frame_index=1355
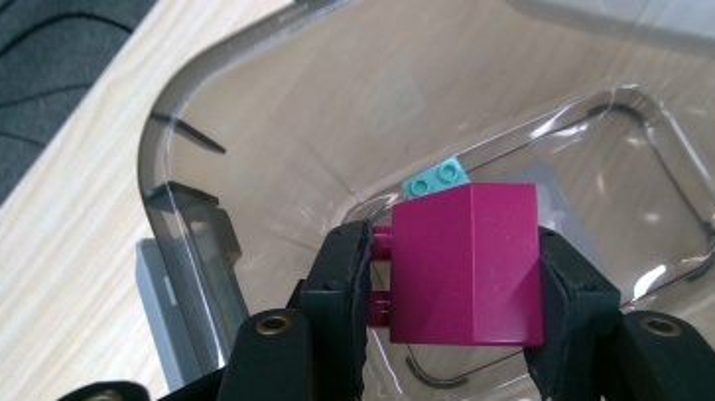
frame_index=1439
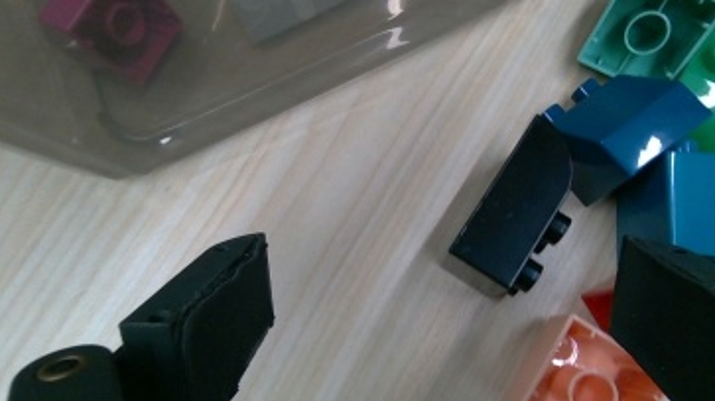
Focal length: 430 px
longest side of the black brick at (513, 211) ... 4.2 centimeters
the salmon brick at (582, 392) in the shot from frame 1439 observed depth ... 11.7 centimeters
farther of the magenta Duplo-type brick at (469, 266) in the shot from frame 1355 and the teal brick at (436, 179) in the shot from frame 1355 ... the teal brick
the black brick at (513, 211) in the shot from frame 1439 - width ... 2.5 centimeters
